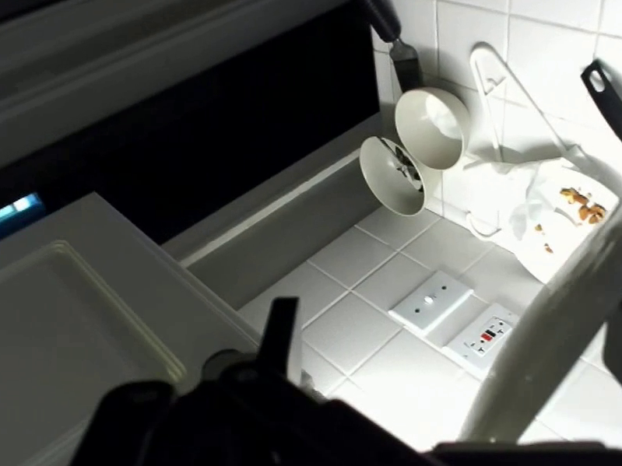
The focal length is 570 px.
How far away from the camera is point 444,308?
814 millimetres

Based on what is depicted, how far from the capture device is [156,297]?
1.584 ft

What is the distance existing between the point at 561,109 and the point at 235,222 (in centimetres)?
58.8

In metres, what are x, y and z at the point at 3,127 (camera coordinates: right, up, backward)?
(-0.805, 0.277, -1.564)

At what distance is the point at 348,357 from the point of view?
2.580ft

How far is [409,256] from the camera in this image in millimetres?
913

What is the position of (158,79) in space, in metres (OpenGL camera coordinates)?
(-0.466, 0.471, -1.801)

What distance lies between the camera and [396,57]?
83.6 centimetres

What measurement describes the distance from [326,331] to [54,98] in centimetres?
118.9

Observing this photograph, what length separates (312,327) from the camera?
0.836 m

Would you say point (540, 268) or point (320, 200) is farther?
point (320, 200)

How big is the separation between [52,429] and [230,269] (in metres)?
0.573

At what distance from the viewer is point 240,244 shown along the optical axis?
1.011 m

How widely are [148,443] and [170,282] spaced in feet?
1.343

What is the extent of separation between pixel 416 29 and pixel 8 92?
1319 millimetres

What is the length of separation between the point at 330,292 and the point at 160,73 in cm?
118.7

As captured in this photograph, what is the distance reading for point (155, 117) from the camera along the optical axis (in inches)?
105.65

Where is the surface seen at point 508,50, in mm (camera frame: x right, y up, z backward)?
(244, 224, -693)

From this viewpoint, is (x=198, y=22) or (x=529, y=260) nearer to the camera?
(x=529, y=260)

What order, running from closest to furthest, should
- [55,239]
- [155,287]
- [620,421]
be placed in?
[155,287] → [55,239] → [620,421]

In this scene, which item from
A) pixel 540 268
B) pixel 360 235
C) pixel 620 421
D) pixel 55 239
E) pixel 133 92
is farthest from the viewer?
pixel 133 92

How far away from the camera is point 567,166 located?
0.684 m

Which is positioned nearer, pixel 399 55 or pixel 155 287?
pixel 155 287
